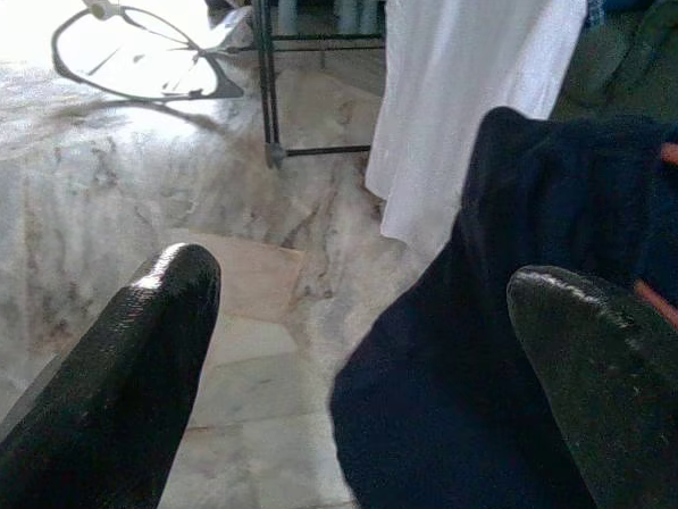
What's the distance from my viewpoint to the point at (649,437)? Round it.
6cm
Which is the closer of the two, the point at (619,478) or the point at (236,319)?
The point at (619,478)
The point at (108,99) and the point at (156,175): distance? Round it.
45cm
